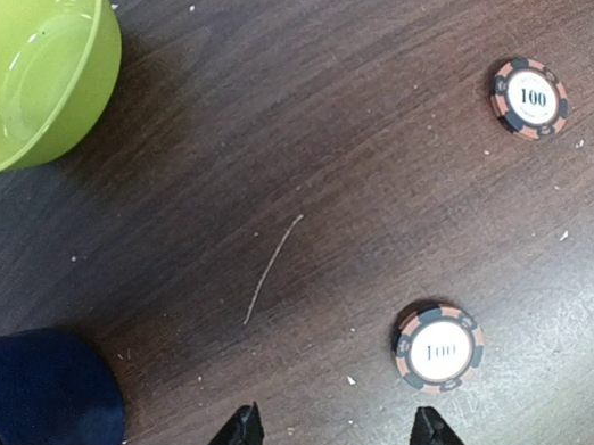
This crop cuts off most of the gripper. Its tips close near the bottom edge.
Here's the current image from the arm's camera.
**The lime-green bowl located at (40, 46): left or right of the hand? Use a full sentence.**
With respect to the fingers, the lime-green bowl located at (40, 46) is located on the left.

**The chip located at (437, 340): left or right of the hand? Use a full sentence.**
With respect to the fingers, the chip located at (437, 340) is located on the right.

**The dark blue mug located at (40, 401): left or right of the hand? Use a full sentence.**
With respect to the fingers, the dark blue mug located at (40, 401) is located on the left.

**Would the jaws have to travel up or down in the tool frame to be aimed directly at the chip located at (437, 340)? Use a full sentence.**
In the gripper's own frame, pointing straight at the chip located at (437, 340) requires the gripper to move down.

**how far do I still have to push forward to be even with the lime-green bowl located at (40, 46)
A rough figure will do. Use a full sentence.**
Measured along the approach axis, the fingertips are short of the lime-green bowl located at (40, 46) by 5 inches.

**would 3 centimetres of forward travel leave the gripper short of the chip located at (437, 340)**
Yes

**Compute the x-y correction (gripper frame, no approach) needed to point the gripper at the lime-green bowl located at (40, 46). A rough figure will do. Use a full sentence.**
The in-plane displacement from the gripper axis to the lime-green bowl located at (40, 46) amounts to 7 inches left and 5 inches up.

